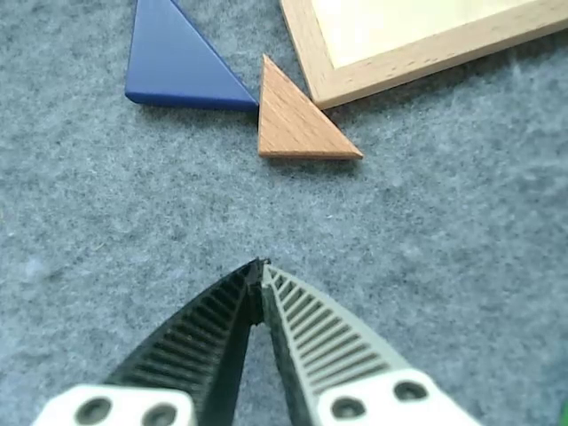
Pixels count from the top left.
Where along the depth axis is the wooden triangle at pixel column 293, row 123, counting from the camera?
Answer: Around 5.1 inches
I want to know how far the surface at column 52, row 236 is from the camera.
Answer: Around 5.8 inches
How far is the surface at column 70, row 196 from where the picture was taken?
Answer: Around 5.8 inches
